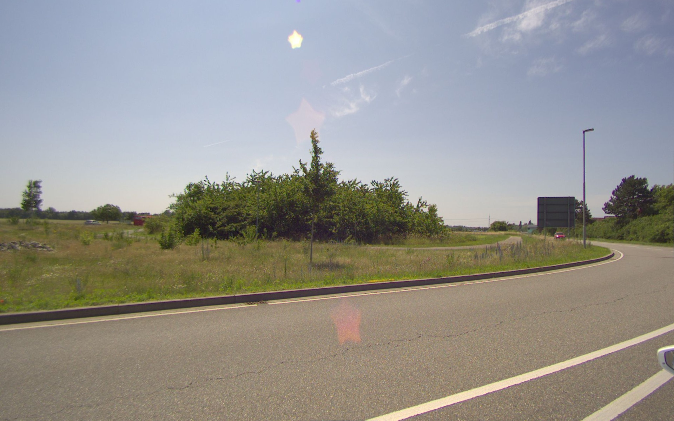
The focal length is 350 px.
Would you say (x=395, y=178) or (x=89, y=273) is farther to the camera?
(x=395, y=178)

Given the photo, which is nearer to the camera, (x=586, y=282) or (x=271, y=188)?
(x=586, y=282)

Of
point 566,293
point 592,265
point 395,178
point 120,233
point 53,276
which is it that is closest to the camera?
point 566,293

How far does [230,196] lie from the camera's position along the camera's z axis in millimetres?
42800

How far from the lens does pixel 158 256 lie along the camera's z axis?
46.9ft

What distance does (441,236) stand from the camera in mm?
34529

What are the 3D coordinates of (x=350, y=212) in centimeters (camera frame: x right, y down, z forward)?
(106, -5, 3348)

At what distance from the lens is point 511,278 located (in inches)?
402

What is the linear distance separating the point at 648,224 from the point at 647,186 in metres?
23.1

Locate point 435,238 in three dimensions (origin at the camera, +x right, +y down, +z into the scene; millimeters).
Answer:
(9219, 2351, 33083)

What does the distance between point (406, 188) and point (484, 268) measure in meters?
29.5

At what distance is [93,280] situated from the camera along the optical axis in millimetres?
8463

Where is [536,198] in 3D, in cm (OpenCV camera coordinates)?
(2070, -153, 3641)

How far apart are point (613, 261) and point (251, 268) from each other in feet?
49.8

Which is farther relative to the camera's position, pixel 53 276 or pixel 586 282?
pixel 586 282

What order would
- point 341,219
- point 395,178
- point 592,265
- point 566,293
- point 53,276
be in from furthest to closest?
point 395,178 → point 341,219 → point 592,265 → point 53,276 → point 566,293

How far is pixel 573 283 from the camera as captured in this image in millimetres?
9206

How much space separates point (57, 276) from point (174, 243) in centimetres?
1051

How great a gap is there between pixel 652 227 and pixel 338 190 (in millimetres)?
47761

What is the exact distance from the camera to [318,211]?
3395cm

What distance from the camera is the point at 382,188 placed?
129 ft

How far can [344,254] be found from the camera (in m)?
17.8

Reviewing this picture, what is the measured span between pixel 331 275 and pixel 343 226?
77.7 ft
